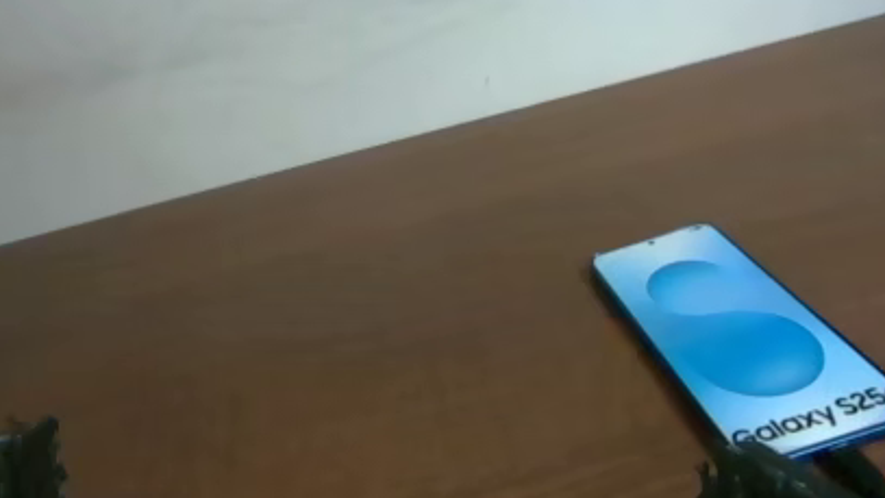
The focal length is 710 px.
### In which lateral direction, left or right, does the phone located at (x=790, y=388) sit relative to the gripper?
right

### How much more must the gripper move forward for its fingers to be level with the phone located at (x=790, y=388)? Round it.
~16cm

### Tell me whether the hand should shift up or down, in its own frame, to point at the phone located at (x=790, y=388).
down

